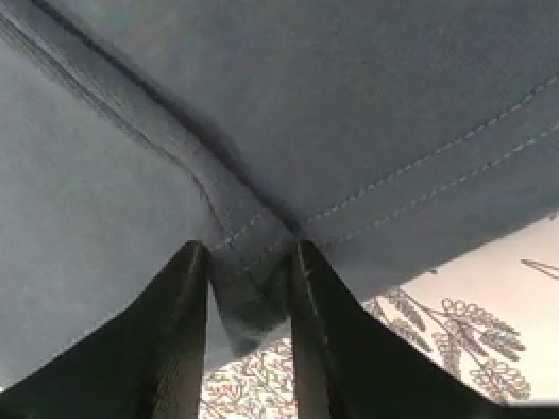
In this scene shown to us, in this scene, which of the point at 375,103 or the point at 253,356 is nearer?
the point at 375,103

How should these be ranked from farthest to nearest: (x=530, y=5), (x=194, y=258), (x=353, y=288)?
(x=353, y=288), (x=194, y=258), (x=530, y=5)

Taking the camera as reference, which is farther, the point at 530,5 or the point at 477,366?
the point at 477,366

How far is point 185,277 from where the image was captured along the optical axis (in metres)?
0.124

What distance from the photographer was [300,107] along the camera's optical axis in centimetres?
13.4

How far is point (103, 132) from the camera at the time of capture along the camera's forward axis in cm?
14.7

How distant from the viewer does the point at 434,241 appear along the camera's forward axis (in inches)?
5.81

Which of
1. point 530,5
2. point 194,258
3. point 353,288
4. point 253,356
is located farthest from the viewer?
point 253,356

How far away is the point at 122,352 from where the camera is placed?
0.307 ft

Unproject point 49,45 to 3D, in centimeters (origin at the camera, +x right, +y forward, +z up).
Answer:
(-3.8, 13.6, 2.7)

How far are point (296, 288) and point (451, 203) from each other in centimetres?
3.0

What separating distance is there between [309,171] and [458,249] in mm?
30

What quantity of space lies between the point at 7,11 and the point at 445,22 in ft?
0.230

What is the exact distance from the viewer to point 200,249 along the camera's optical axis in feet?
0.471

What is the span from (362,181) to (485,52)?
3.2 cm

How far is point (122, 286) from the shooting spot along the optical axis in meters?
0.176

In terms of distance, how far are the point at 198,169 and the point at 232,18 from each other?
0.030 m

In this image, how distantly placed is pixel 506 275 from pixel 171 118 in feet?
0.215

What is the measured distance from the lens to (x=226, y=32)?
0.128 metres

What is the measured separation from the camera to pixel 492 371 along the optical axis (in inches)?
6.71

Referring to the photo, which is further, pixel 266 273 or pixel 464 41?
pixel 266 273

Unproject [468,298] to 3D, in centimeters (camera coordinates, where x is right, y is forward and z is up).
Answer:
(3.5, 15.8, -1.6)

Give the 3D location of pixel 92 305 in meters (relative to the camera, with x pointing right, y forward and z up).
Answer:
(-0.041, 0.185, -0.021)
